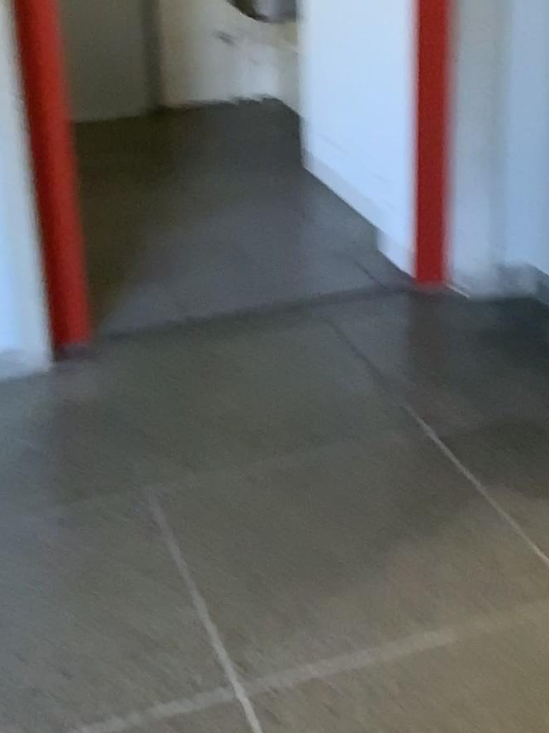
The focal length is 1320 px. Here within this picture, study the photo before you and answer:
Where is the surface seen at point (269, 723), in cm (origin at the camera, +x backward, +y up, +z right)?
(-222, -58, -1)

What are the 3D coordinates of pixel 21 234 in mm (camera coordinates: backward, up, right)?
(-3389, 340, -645)

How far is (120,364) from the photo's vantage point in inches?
135

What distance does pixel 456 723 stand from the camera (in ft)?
7.22

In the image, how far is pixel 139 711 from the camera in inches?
89.1

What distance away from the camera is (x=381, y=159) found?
3.88 m

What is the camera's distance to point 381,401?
321 cm

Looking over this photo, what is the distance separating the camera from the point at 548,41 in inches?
134

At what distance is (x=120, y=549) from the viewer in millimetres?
2684

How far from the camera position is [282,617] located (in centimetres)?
246

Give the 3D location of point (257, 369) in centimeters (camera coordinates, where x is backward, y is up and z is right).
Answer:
(-337, -1, -4)

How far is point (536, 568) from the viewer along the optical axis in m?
2.56

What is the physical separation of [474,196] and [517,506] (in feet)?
4.11
